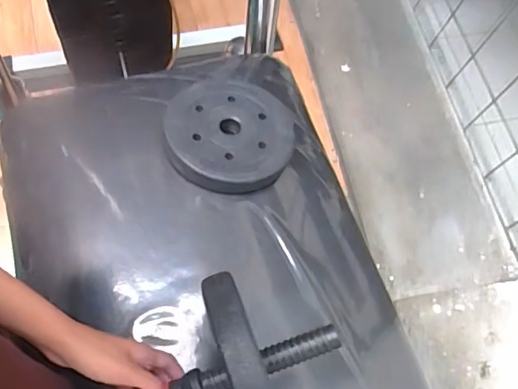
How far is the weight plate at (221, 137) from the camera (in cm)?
66.1
